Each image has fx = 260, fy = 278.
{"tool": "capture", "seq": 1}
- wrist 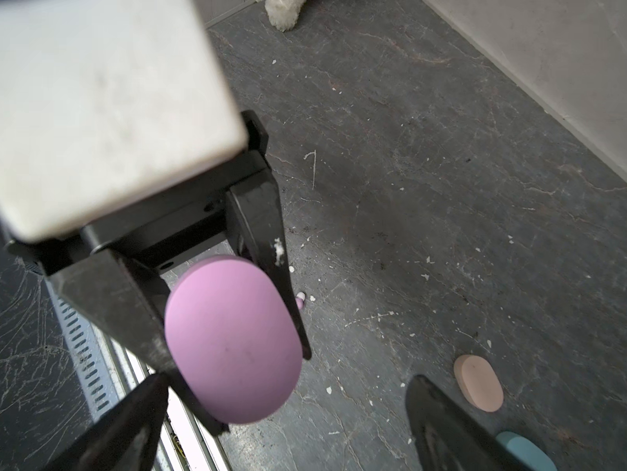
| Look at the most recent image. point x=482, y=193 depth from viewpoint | 441 millimetres. |
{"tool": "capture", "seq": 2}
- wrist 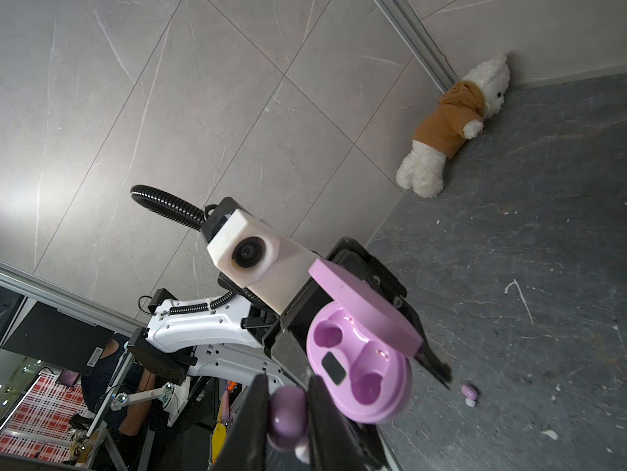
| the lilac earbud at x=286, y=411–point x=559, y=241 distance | 516 millimetres. |
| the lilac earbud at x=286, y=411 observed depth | 84 millimetres. |
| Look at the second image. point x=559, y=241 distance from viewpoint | 433 millimetres. |
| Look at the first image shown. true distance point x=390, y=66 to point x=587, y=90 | 309 millimetres. |
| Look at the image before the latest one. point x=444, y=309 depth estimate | 389 millimetres. |
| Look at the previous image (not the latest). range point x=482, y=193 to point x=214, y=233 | 451 millimetres. |
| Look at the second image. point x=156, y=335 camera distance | 354 millimetres. |
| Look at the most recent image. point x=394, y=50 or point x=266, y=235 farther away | Point x=394, y=50. |
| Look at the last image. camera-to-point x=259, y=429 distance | 70 millimetres. |
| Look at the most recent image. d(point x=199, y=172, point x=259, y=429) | 664 millimetres. |
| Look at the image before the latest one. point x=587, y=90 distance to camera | 464 millimetres. |
